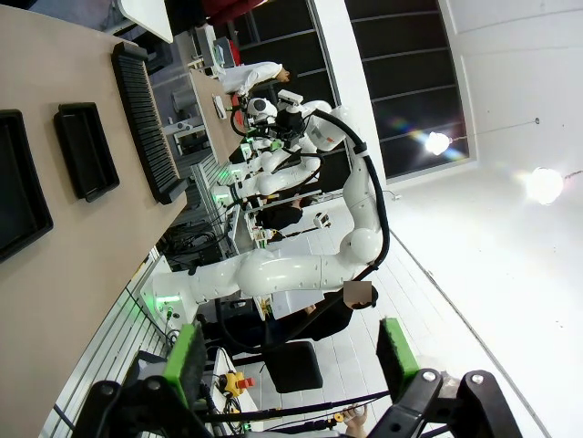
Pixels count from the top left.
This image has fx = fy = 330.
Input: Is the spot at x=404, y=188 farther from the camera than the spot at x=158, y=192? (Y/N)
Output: Y
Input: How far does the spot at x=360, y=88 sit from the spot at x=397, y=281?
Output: 3.06 m
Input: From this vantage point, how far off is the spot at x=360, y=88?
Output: 4.70 m
